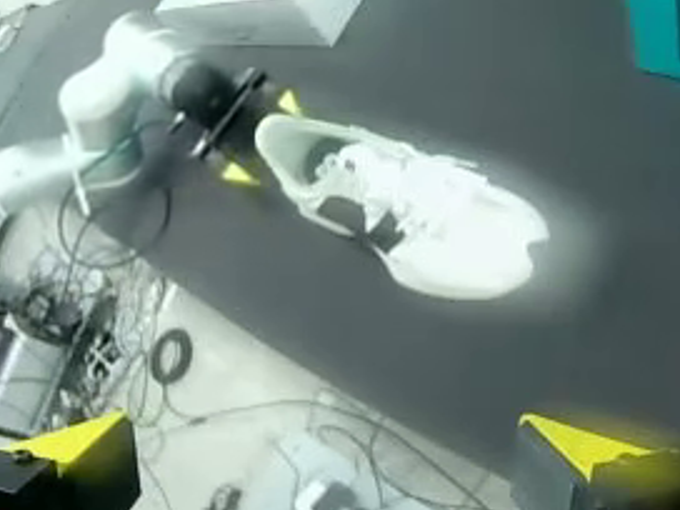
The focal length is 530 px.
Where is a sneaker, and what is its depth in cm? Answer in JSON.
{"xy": [413, 208], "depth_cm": 41.2}
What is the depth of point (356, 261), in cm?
53.2
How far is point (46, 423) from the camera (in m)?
1.887
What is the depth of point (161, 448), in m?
1.583
